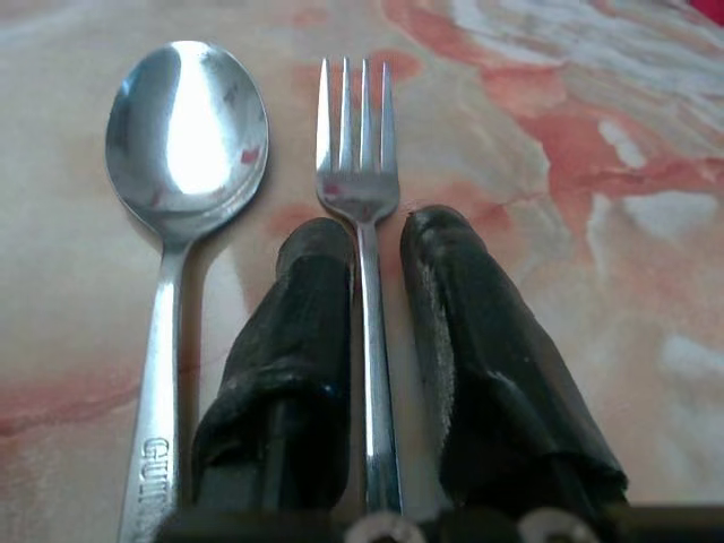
**In this picture, how far from the camera is the steel fork @ (359,192)? Measure in millimeters.**
roughly 118 millimeters

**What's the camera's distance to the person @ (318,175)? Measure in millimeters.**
person not visible

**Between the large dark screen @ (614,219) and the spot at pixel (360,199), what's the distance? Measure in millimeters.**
not in this picture

